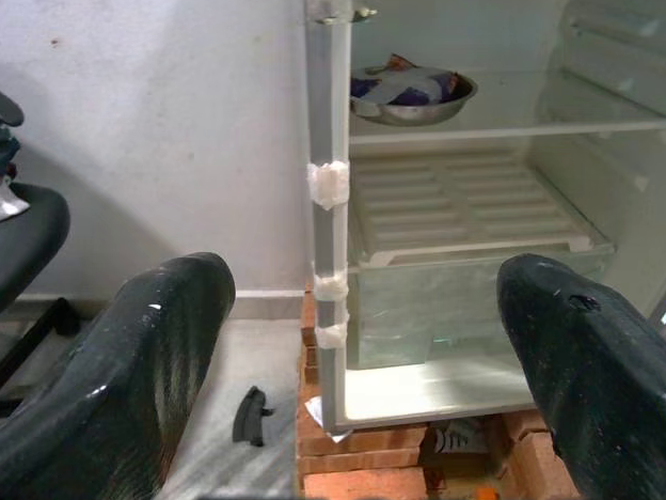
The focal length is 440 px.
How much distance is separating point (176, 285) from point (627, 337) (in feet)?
0.232

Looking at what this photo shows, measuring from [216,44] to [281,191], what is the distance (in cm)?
29.1

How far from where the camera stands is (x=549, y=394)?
0.081 m

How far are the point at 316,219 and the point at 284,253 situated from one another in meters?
0.591

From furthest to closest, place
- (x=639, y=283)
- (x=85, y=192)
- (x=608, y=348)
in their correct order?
(x=85, y=192) > (x=639, y=283) > (x=608, y=348)

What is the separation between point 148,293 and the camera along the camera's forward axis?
70 mm

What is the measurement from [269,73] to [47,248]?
450mm

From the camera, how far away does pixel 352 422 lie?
2.070 feet

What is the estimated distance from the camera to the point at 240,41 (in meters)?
0.713

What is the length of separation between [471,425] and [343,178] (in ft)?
2.249

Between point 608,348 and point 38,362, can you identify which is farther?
point 38,362

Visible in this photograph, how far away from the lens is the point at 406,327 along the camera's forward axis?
0.638 m

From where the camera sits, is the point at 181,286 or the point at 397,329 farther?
the point at 397,329

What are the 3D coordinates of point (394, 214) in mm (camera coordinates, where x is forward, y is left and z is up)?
(594, -84, 49)

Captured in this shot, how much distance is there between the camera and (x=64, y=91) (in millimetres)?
755

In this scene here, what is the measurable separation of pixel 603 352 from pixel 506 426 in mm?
774

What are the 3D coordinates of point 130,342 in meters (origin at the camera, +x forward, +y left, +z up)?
(0.061, 0.028, -0.013)

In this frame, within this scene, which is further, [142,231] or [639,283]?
[142,231]

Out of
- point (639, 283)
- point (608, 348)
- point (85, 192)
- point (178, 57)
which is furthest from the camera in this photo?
point (85, 192)

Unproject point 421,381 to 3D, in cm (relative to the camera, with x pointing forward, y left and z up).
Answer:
(67.0, -13.6, -20.4)

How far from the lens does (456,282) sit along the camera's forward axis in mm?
585

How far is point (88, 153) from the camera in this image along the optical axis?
2.695 ft

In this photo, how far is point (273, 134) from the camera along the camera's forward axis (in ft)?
2.661
